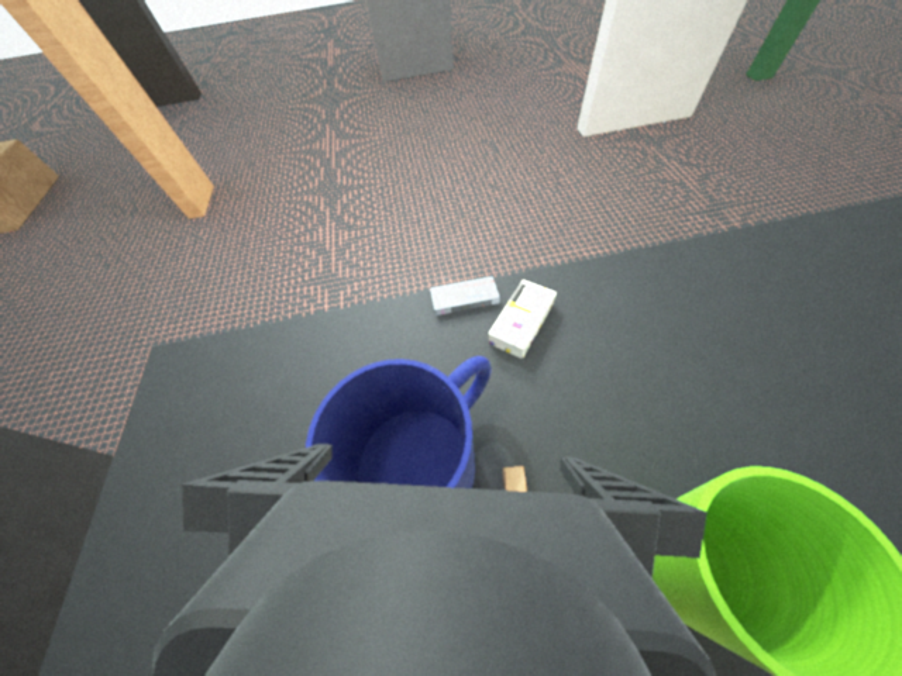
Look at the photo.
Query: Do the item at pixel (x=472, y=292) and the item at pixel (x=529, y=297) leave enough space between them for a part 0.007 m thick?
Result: Yes
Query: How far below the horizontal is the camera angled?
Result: 57°
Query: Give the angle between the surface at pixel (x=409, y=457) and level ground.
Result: 0°
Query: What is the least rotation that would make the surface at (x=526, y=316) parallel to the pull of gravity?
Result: 90°
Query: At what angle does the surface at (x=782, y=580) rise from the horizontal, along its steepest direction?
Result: 85°
